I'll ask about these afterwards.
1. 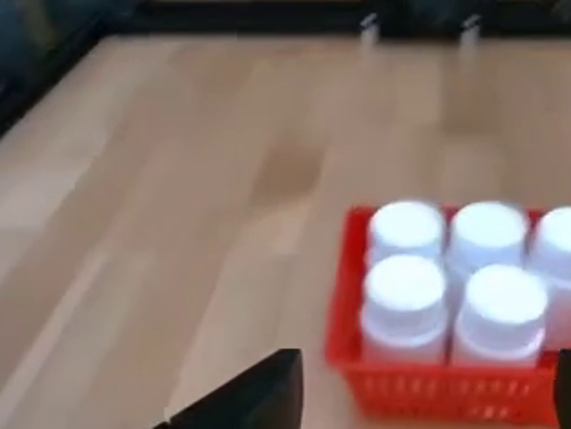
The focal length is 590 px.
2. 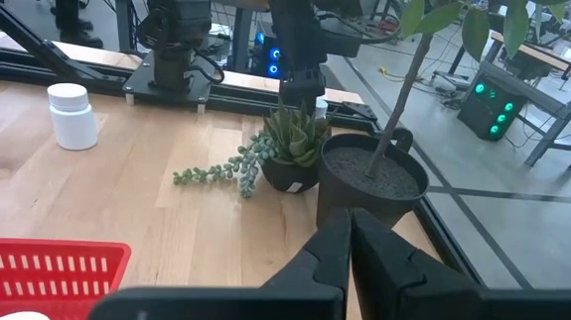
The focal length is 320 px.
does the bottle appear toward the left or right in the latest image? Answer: Left
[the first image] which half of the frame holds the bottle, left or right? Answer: Right
